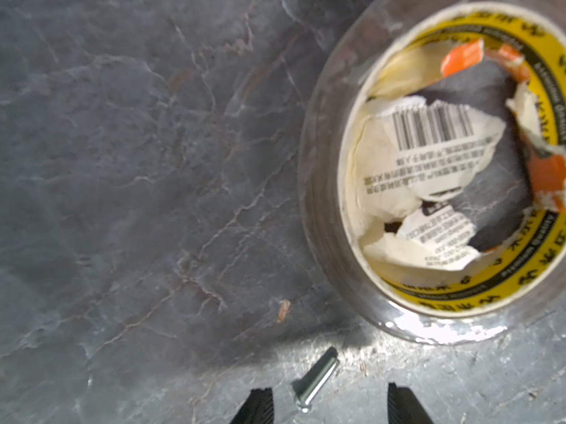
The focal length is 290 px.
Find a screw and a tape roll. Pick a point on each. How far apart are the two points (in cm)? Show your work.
Screw: at (309, 385), depth ≈ 11.3 cm
Tape roll: at (473, 306), depth ≈ 9.5 cm
Gap in the image plane ≈ 6.4 cm
Depth gap = 11.3 - 9.5 = 1.8 cm
Distance = √(gap in the image plane² + depth gap²) = √(6.4² + 1.8²) = 6.6 cm
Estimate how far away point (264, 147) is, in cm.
9.2
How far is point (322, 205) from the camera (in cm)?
7.9
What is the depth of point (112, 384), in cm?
10.3
